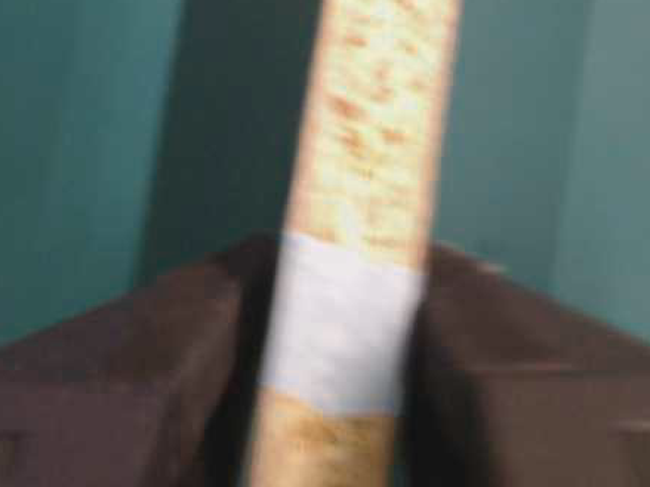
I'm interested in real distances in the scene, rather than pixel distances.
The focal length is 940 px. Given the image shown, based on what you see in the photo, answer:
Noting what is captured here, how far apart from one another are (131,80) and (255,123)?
32mm

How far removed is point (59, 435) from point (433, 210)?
124 millimetres

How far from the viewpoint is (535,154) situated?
185 millimetres

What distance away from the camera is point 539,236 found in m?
0.184

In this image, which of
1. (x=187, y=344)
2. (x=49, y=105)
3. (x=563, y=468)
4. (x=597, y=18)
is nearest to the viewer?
(x=563, y=468)

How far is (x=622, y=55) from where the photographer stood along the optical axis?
183 mm

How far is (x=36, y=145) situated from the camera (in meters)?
0.213

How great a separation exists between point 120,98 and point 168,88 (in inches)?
0.46

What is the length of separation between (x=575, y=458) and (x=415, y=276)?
0.048m

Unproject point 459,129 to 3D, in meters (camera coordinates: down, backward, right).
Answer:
(-0.023, -0.189, 0.027)

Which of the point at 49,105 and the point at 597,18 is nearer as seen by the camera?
the point at 597,18

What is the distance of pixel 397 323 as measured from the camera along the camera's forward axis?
11.5cm

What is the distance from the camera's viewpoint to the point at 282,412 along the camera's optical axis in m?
0.111

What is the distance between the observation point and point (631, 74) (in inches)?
7.19

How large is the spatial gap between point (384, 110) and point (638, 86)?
0.277 feet

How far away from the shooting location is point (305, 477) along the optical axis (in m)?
0.112

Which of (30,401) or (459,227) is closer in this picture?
(30,401)

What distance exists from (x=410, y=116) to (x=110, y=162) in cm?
10.7

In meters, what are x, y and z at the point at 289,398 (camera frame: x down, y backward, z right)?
(0.018, -0.109, -0.004)

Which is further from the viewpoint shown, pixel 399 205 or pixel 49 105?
pixel 49 105

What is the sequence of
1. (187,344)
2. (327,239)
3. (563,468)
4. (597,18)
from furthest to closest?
(597,18)
(327,239)
(187,344)
(563,468)

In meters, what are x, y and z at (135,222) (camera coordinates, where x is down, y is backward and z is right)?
(-0.005, -0.205, -0.042)

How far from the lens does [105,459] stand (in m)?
0.072
